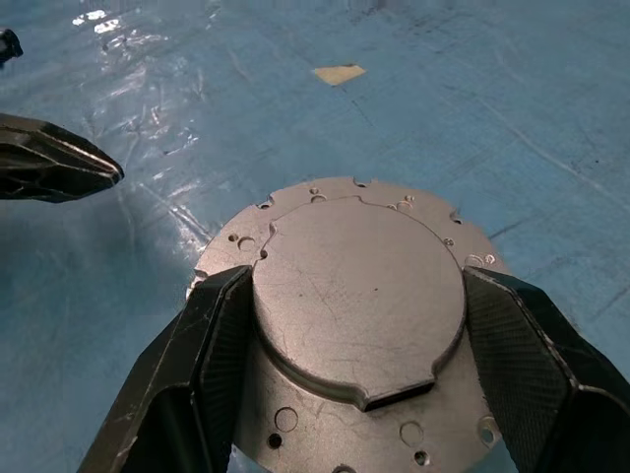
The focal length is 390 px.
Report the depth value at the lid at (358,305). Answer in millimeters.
91

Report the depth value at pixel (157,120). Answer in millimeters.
241

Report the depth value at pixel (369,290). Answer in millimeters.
94

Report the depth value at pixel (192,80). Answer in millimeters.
261

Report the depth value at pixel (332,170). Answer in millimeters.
186

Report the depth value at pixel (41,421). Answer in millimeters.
138

